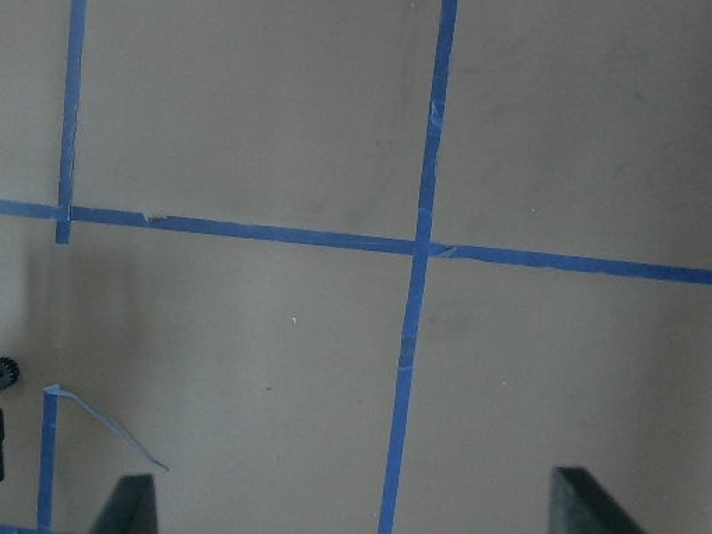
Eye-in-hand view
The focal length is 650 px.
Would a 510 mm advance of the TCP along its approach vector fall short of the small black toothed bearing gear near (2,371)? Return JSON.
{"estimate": false}

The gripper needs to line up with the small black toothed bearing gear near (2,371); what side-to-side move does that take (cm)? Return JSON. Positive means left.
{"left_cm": 22.2}

